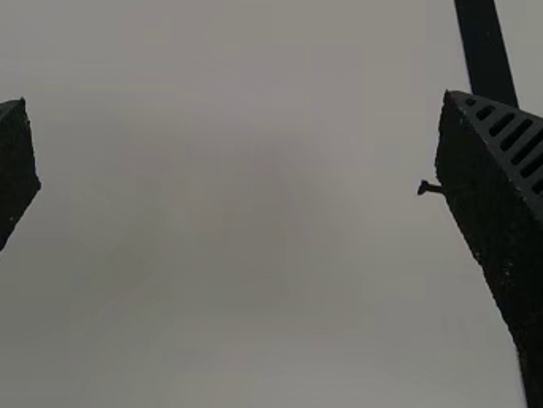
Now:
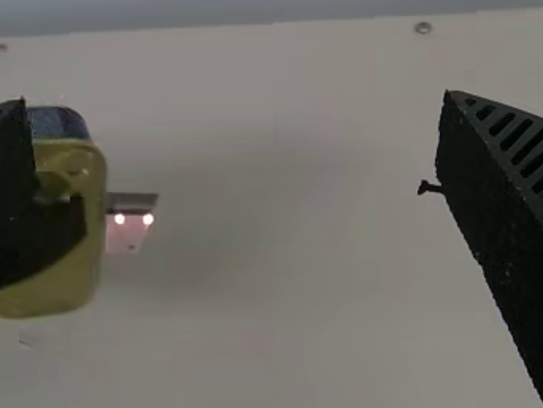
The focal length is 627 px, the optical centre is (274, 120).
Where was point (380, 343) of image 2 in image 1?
[149, 81]
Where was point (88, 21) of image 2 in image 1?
out of view
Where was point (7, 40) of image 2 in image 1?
out of view
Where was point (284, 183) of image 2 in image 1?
out of view
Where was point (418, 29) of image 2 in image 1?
out of view
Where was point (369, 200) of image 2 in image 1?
out of view
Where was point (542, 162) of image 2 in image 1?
on the gripper
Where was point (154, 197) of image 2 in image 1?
out of view
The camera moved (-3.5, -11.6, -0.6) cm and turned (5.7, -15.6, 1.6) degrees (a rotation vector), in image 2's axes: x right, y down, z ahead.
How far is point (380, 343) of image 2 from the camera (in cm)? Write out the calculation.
In image 1: (149, 81)
Lens distortion: small
With the camera's turn undone = (149, 81) rotated by (-5.7, 15.6, -1.6) degrees = (321, 145)
Disparity in y = 145 - 343 = -198 px
Pixels from centre = 145 - 120 = 25 px
Depth = (focal length * move down - pixels from centre * move ahead) / disparity = (627 * (-11.6) - 25 * (-0.6)) / (-198) = (-7273.2 - (-15)) / (-198) = -7258.2 / (-198) = 36.7 cm
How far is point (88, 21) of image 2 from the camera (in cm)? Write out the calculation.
In image 1: out of view, so can't triangulate
Estimated depth ~ 70.3 cm
